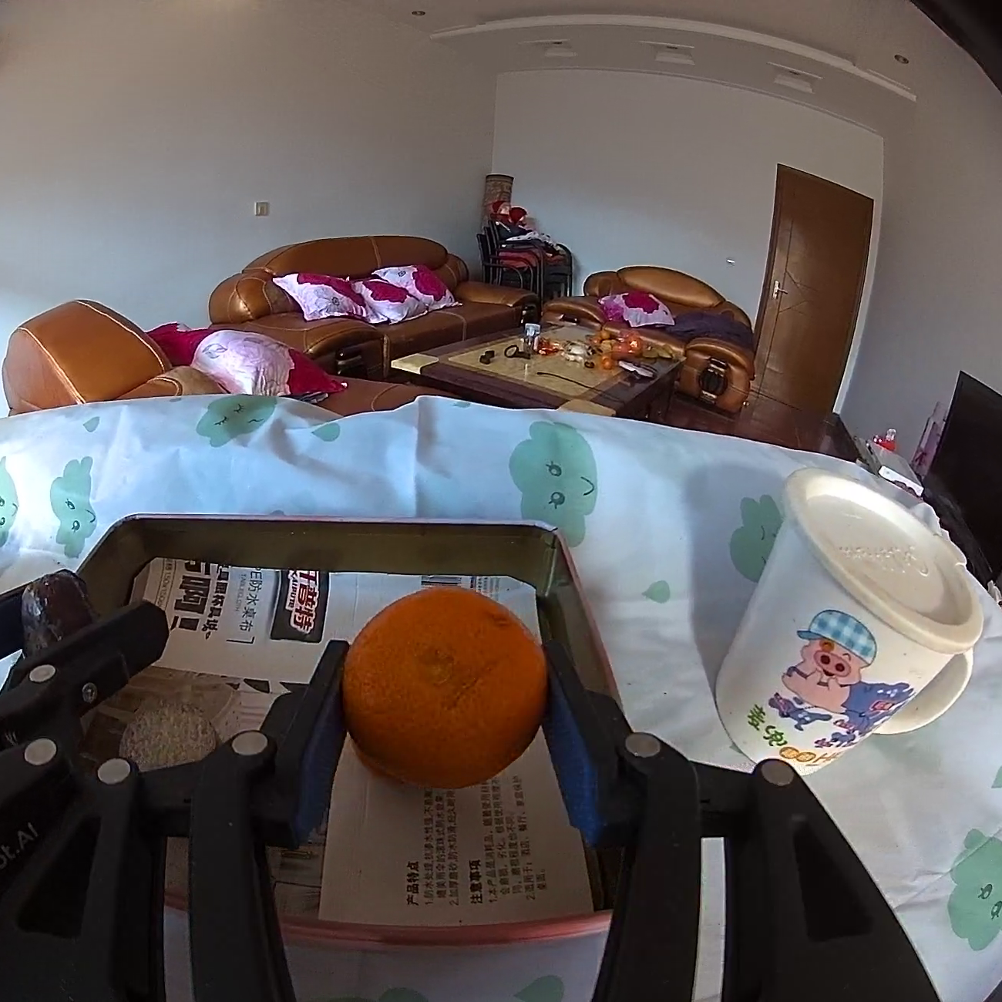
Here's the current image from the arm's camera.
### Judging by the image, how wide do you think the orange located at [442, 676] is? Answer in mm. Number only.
42

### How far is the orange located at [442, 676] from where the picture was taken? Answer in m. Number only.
0.089

